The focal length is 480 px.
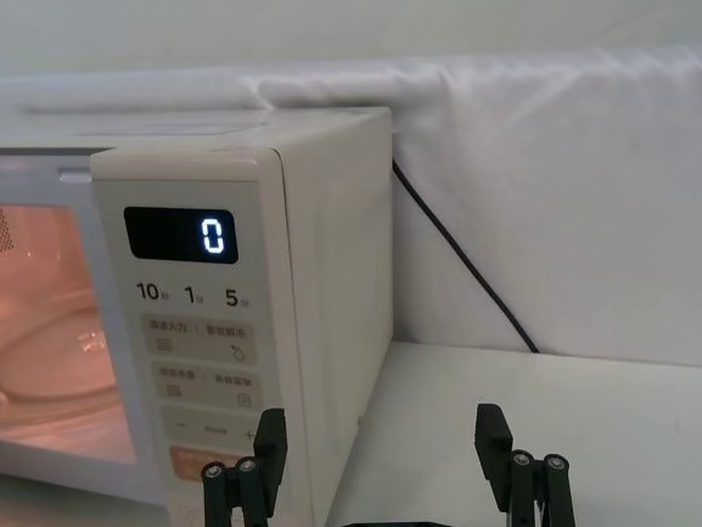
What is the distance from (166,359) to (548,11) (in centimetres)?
49.0

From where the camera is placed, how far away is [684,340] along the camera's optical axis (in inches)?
18.37

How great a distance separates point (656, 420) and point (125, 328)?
427mm

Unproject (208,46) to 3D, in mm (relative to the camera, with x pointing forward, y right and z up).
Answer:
(583, -173, 264)

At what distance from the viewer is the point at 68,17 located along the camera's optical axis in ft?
2.03

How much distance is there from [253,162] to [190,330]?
3.41 inches

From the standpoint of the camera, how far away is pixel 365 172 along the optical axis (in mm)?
356

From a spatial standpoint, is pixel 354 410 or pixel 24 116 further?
pixel 24 116

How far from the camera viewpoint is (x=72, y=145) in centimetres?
21.2

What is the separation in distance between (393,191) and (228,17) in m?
0.30

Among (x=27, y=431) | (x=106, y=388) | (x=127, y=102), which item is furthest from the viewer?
(x=127, y=102)

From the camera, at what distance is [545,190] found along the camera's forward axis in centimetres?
44.2

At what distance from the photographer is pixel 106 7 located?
600 mm

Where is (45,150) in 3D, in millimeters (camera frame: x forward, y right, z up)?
(211, -134, 50)

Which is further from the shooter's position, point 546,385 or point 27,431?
point 546,385

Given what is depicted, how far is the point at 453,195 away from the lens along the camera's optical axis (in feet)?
1.53

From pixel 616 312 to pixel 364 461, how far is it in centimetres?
29.3

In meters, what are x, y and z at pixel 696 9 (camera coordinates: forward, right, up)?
(0.447, 0.329, 0.242)

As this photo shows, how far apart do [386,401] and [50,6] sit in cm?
64.7

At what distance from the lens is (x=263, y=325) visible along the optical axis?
212 mm

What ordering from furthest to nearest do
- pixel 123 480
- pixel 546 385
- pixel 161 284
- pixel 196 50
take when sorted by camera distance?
pixel 196 50
pixel 546 385
pixel 123 480
pixel 161 284

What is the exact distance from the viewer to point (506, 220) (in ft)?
1.52

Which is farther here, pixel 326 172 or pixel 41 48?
pixel 41 48
